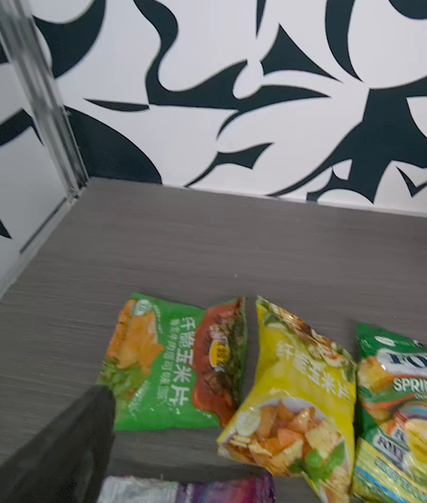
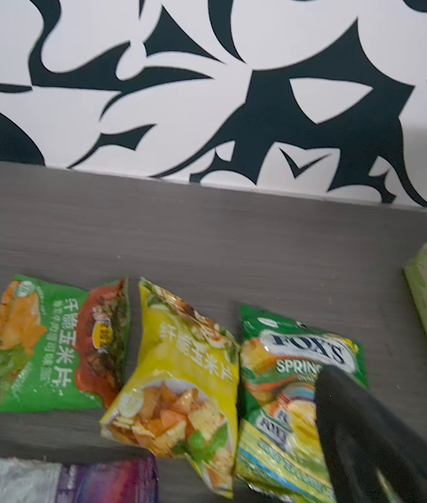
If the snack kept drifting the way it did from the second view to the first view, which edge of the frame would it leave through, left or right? right
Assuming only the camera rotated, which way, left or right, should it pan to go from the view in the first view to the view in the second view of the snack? right
